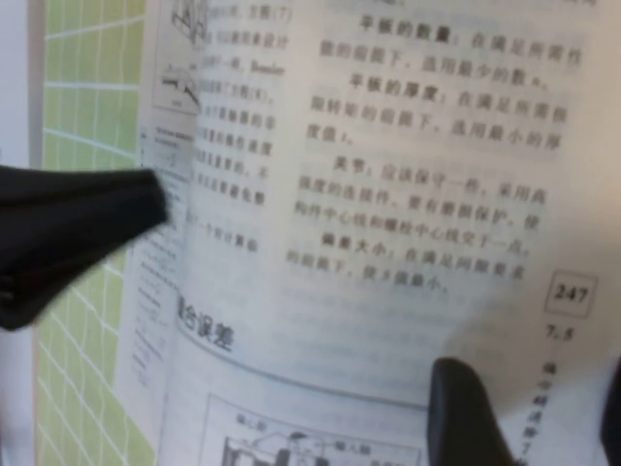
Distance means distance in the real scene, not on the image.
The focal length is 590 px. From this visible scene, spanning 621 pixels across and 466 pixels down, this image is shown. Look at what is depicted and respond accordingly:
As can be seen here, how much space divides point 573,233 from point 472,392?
39 millimetres

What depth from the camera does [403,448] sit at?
0.13m

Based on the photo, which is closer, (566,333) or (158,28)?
(566,333)

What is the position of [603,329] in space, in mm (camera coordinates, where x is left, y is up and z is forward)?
(-58, -16, 116)

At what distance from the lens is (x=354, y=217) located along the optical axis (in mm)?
122

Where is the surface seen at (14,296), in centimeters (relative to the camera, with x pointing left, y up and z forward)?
(10.3, -1.8, 20.9)

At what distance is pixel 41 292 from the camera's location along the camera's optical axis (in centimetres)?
21.3

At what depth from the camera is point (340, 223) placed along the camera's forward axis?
4.85 inches

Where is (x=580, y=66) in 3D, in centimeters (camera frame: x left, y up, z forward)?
(-5.1, 3.3, 11.1)

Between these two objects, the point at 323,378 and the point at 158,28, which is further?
the point at 158,28

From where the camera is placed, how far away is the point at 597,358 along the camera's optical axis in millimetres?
117

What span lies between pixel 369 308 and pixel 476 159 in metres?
0.04

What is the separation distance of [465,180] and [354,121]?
25mm

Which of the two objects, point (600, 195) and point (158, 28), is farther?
point (158, 28)

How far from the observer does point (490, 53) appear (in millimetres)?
114

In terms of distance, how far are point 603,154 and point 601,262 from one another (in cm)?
2.1

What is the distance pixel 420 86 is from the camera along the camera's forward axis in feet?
0.38

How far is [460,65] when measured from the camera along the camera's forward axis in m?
0.12

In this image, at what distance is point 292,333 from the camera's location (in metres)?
0.13

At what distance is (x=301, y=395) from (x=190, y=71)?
168mm
